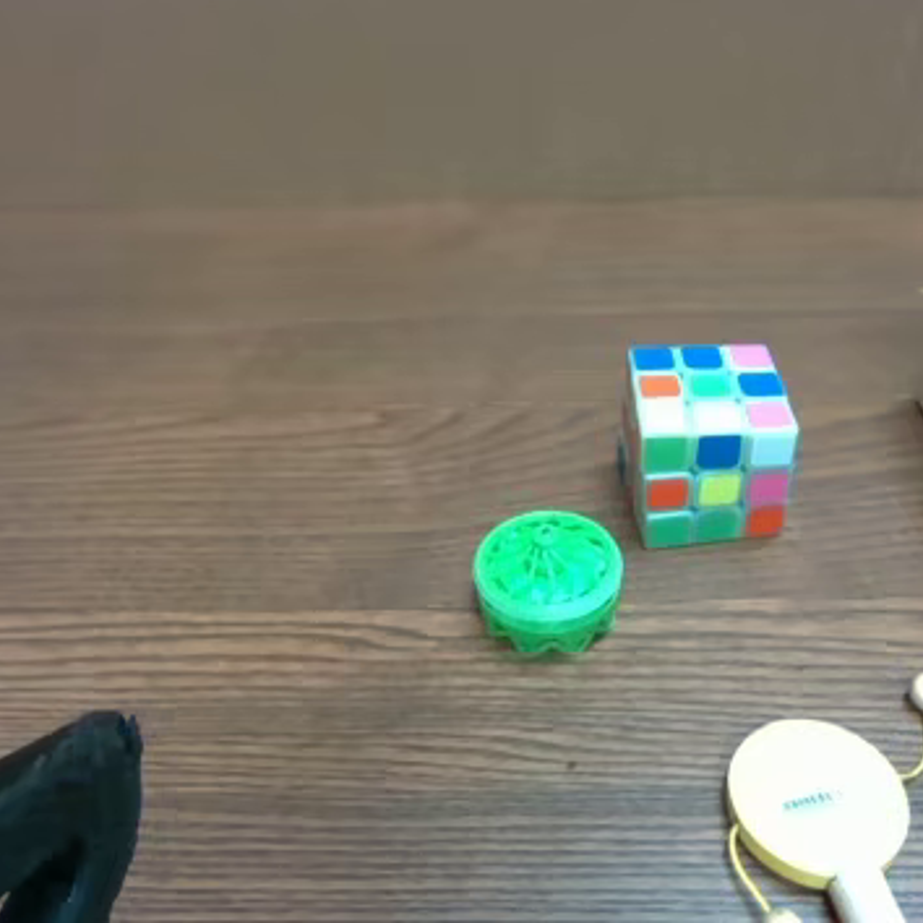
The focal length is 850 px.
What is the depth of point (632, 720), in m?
0.27
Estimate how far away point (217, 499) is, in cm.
35.8
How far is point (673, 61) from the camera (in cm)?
53.7
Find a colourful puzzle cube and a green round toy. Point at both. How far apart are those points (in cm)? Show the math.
Colourful puzzle cube: at (710, 441), depth ≈ 30.0 cm
Green round toy: at (551, 577), depth ≈ 29.2 cm
Offset in the image plane ≈ 7.3 cm
Depth offset = 30.0 - 29.2 = 0.8 cm
Distance = √(offset in the image plane² + depth offset²) = √(7.3² + 0.8²) = 7.3 cm
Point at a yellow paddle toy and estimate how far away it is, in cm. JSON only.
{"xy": [820, 804], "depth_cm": 24.0}
